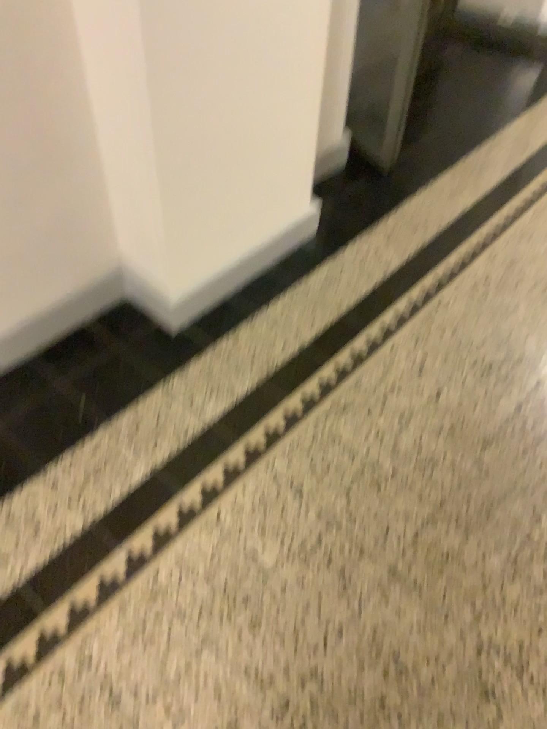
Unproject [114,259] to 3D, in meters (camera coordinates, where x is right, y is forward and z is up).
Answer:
(-0.49, 1.86, 0.30)

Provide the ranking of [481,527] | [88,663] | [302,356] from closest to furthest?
[88,663], [481,527], [302,356]

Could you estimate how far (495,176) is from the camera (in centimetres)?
229

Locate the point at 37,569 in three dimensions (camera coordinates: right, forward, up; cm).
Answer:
(-54, 139, -49)

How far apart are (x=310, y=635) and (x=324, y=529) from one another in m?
0.25

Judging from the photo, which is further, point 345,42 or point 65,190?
point 345,42

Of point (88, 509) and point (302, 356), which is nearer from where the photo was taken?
point (88, 509)

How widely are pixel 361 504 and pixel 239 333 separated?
0.69 metres

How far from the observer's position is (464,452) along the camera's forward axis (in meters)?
1.63

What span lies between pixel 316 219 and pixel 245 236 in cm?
34

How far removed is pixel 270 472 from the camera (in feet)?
5.29

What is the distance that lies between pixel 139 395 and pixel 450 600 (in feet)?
3.22

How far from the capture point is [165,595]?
1.33 m

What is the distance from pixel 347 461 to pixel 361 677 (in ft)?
1.70

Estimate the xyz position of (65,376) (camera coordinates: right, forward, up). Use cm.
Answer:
(-60, 176, -6)

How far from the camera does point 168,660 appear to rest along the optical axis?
4.39 ft

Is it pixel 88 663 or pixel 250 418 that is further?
pixel 250 418

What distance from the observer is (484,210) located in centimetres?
226

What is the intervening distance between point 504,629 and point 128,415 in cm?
109

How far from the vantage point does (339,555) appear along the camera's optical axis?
143cm

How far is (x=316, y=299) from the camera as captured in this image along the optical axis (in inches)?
84.0

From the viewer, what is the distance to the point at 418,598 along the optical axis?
135 centimetres

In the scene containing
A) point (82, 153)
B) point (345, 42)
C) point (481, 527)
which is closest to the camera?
point (481, 527)
